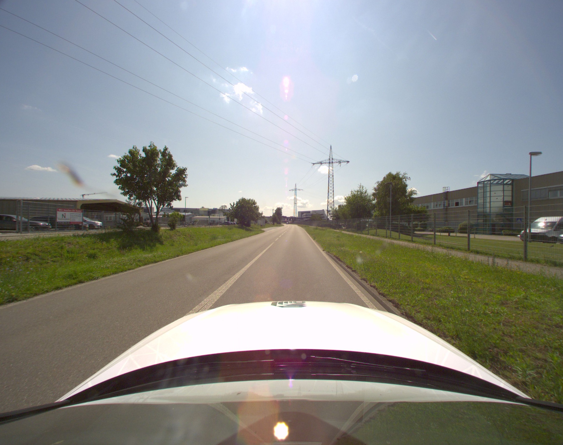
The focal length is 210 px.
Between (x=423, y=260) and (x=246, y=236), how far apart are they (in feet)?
58.8

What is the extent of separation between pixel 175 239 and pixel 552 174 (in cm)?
5459

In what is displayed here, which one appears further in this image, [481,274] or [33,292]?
[481,274]

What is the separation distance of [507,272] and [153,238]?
650 inches

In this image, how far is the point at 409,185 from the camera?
30253 millimetres

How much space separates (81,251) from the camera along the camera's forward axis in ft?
28.7

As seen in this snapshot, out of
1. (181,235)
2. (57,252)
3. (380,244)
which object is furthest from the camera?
(181,235)

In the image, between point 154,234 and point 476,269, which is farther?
point 154,234

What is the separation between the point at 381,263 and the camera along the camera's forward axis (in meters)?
6.77

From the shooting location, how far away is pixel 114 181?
14705mm

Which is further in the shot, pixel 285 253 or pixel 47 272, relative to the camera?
pixel 285 253

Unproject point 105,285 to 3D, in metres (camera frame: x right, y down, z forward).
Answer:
(-4.51, 1.58, 5.27)

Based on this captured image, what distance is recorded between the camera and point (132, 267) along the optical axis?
7.12 m

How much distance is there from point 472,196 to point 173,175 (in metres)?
59.6

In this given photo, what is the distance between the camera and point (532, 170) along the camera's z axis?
728 inches

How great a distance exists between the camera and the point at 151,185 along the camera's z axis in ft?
50.7

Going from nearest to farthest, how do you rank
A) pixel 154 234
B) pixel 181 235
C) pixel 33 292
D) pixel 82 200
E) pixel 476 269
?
pixel 33 292 < pixel 476 269 < pixel 154 234 < pixel 181 235 < pixel 82 200

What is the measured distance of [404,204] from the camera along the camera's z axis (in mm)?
32234

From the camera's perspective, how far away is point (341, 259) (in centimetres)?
779

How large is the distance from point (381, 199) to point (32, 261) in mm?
32406

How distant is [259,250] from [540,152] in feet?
84.8

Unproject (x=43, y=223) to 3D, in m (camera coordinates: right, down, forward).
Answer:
(-20.14, 0.21, 17.53)

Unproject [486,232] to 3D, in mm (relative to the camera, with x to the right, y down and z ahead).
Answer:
(8934, 475, 9369)
